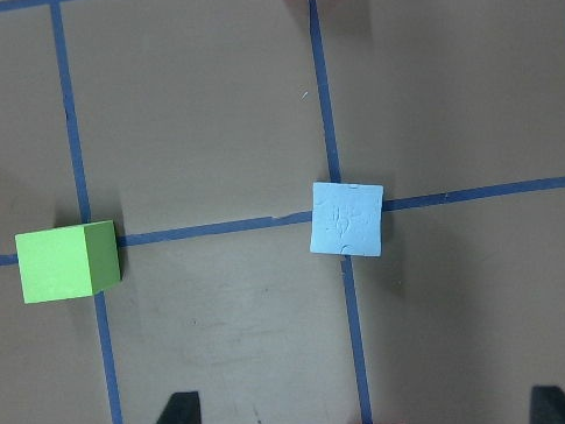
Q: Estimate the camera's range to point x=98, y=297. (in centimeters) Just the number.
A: 52.6
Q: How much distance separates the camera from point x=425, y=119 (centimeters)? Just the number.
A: 48.5
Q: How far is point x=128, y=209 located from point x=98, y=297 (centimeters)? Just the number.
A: 9.0
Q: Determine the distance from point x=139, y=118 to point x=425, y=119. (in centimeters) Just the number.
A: 26.4
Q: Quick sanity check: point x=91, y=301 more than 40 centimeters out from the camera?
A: Yes
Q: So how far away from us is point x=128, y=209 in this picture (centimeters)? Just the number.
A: 51.7
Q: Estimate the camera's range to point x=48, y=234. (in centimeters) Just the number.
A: 46.8
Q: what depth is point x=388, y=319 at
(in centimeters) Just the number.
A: 50.1
